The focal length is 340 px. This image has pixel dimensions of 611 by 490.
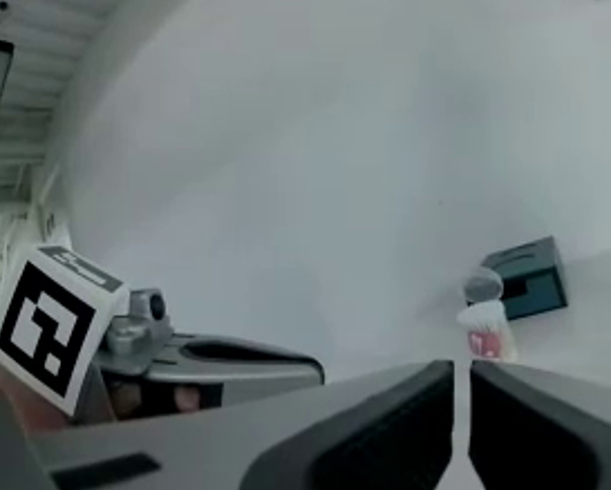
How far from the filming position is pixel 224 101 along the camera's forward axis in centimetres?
112.5

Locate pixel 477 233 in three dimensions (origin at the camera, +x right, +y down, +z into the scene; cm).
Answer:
(36.3, -1.7, 66.5)

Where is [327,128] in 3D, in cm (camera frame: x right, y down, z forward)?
(4.6, -30.0, 87.3)

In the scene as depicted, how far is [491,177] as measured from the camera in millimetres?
622

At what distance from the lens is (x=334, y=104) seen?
0.847 meters

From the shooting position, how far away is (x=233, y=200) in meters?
1.154

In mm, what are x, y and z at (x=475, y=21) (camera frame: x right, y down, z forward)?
(333, -496, 575)

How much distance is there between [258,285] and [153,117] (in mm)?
860

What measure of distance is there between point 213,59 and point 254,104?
0.291 m

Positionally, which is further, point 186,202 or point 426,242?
point 186,202

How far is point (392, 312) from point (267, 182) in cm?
51.9

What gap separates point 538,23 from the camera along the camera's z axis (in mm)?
487

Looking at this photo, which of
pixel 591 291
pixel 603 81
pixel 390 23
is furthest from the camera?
pixel 390 23

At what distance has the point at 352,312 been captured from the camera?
925 millimetres

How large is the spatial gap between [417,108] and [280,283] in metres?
0.646

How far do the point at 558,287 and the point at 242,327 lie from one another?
1.049 meters

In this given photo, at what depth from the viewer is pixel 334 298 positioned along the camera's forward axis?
95.6cm

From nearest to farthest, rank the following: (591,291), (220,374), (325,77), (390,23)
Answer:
(220,374), (591,291), (390,23), (325,77)

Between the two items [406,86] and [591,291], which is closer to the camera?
[591,291]

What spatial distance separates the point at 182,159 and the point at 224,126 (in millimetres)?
274

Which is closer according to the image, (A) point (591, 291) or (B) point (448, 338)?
(A) point (591, 291)

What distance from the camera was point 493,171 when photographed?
2.021ft

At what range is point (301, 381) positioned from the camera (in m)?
0.195
